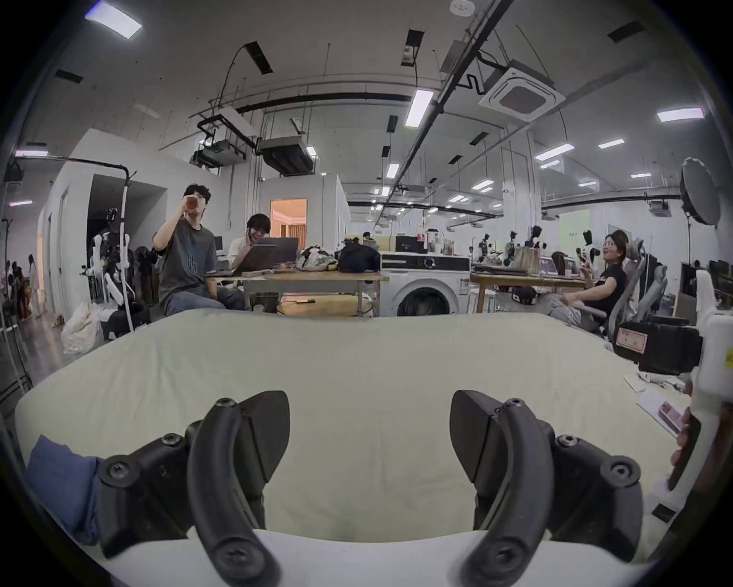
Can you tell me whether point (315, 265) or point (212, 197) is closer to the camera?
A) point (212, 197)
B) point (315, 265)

B

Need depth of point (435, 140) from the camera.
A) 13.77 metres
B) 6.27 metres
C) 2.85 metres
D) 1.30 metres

B

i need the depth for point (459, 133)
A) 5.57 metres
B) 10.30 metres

A

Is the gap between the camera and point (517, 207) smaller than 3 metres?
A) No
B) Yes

A

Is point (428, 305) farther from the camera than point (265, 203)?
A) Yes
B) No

B

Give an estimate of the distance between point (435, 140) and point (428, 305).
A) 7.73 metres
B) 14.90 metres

A

